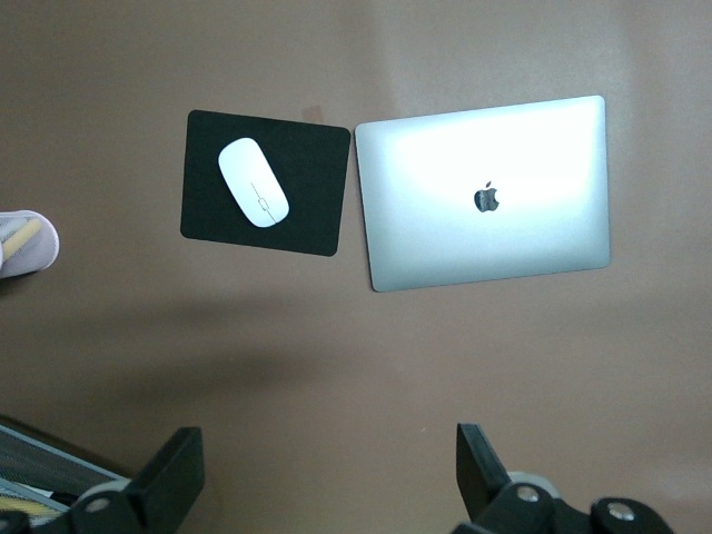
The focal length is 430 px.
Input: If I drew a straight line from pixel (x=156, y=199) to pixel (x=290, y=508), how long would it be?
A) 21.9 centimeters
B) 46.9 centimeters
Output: B)
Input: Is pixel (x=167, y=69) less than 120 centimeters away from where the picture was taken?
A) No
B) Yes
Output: B)
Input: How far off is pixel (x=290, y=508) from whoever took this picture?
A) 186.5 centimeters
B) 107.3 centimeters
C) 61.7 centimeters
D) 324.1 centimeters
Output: C)
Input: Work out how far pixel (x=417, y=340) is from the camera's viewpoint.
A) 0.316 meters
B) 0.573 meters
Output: B)
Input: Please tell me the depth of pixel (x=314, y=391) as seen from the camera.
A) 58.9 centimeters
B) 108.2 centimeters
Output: A)
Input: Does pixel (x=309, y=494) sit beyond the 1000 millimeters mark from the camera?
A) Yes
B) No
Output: B)
